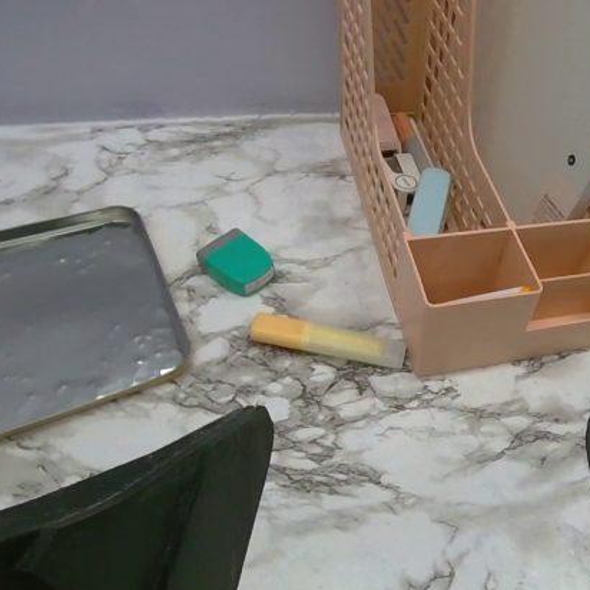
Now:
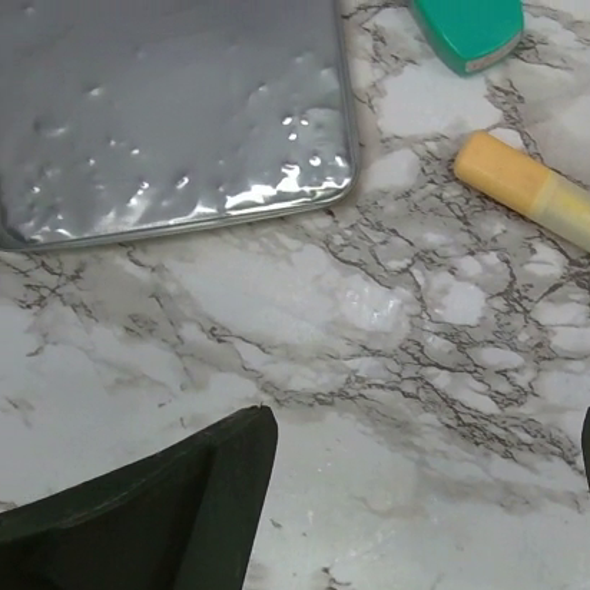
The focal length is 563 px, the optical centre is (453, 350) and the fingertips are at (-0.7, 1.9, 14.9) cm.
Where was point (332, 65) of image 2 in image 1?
[162, 306]
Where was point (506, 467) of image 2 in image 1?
[333, 500]
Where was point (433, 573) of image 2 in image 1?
out of view
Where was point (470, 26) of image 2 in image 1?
[243, 267]
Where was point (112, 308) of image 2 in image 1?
[2, 484]
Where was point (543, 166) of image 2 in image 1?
[302, 321]
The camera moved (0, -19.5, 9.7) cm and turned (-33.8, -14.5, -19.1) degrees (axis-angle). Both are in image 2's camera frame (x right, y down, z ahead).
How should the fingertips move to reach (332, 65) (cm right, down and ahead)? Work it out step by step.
Same point in image 1: (162, 306)
Lens distortion: small
Without the rotation = (162, 306) rotated by (33.8, 14.5, 19.1) degrees = (365, -163)
Shift in y = -163 - 65 = -228 px
Pixels from centre = -163 - 350 = -513 px
Depth = (focal length * move down - pixels from centre * move ahead) / shift = (563 * (-19.5) - (-513) * 9.7) / (-228) = (-10978.5 - (-4976.1)) / (-228) = -6002.4 / (-228) = 26.3 cm
Right of the camera = (x - centre x) * depth / focal length = (332 - 453) * 26.3 / 563 = -5.7 cm
Down from the camera = (y - centre y) * depth / focal length = (65 - 350) * 26.3 / 563 = -13.3 cm
From the fingertips = (right, down, depth) - fingertips = (-5.7, -13.3, 26.3) - (-0.7, 1.9, 14.9) = (-5.0, -15.2, 11.4) cm
Between the fingers? no
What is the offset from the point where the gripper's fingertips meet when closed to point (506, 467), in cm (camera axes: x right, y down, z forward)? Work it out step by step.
Same point in image 1: (333, 500)
Lens distortion: small
Without the rotation = (333, 500) rotated by (33.8, 14.5, 19.1) degrees = (492, 138)
Shift in y = 138 - 467 = -329 px
Pixels from centre = 138 - 350 = -212 px
Depth = (focal length * move down - pixels from centre * move ahead) / shift = (563 * (-19.5) - (-212) * 9.7) / (-329) = (-10978.5 - (-2056.4)) / (-329) = -8922.1 / (-329) = 27.1 cm
Right of the camera = (x - centre x) * depth / focal length = (506 - 453) * 27.1 / 563 = 2.6 cm
Down from the camera = (y - centre y) * depth / focal length = (467 - 350) * 27.1 / 563 = 5.6 cm
From the fingertips = (right, down, depth) - fingertips = (2.6, 5.6, 27.1) - (-0.7, 1.9, 14.9) = (3.3, 3.7, 12.2) cm
Between the fingers? no
